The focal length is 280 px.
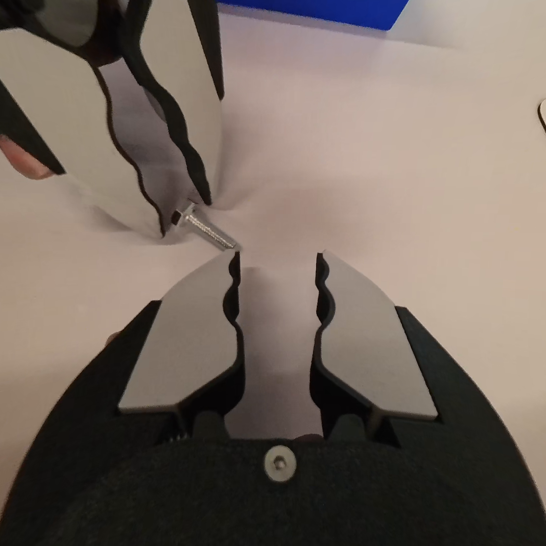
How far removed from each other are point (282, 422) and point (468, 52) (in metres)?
0.392

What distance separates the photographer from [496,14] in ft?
1.044

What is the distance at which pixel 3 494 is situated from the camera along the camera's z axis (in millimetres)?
114

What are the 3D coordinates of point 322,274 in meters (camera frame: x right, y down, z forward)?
(0.020, 0.001, 0.112)

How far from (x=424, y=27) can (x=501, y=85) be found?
3.88 inches

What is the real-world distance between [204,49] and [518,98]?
1.085ft

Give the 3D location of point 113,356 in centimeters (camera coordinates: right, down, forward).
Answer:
(-4.2, 2.2, 7.3)

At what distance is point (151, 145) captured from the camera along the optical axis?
0.578 ft

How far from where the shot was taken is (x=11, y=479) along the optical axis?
0.116 m

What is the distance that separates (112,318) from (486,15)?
19.35 inches

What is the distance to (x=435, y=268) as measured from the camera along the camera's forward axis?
0.191 m

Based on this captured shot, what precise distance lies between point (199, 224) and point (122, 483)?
0.132m

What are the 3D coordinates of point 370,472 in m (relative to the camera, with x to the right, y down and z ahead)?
(0.017, 0.034, 0.047)

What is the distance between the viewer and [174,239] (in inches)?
6.33

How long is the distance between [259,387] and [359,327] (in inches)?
3.34

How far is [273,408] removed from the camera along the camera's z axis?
0.144 m

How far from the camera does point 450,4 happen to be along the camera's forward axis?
0.304 meters

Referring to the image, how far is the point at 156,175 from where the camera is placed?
0.561ft
